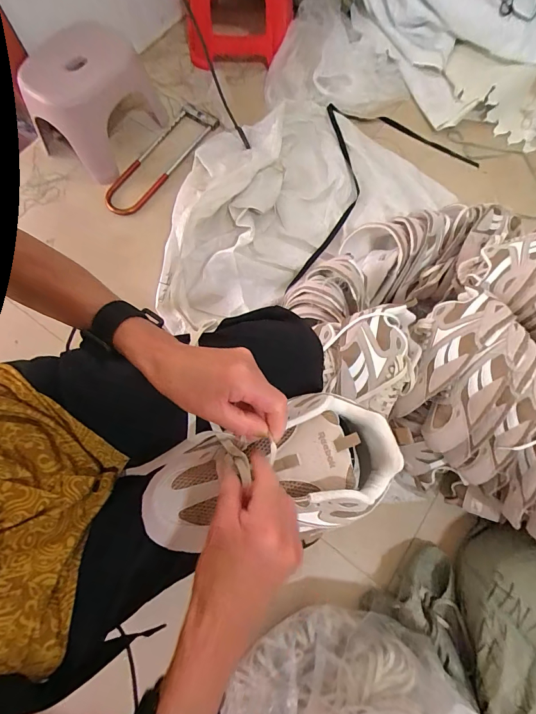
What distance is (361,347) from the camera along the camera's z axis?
1.873 ft

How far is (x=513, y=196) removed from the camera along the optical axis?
3.340 ft

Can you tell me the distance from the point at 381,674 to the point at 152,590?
0.392 m

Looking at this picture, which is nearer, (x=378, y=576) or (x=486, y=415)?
(x=486, y=415)

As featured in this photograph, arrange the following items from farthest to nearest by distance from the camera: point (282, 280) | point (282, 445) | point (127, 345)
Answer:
point (282, 280), point (282, 445), point (127, 345)

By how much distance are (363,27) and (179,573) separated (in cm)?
145.3

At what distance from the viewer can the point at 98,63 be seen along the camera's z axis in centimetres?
87.3

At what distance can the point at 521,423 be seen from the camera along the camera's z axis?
1.740 ft

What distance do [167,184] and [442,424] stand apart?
879 millimetres

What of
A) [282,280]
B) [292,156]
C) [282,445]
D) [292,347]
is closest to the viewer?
[282,445]

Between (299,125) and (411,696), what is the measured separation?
123.4 cm

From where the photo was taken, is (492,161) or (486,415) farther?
(492,161)

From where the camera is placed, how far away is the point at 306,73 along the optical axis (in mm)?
1077

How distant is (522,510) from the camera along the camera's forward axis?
1.826 feet

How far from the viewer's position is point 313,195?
92.7 cm

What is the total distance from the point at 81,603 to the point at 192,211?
743mm

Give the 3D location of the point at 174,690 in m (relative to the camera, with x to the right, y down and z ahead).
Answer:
(-0.059, 0.210, 0.224)

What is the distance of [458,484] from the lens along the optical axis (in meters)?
0.696

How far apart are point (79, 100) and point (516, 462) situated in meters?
1.209

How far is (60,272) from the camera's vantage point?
0.981 feet

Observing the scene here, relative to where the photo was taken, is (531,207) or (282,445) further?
(531,207)

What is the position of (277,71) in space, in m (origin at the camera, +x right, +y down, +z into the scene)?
(0.029, -0.831, 1.038)

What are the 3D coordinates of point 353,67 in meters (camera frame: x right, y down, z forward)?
(0.248, -0.838, 1.033)
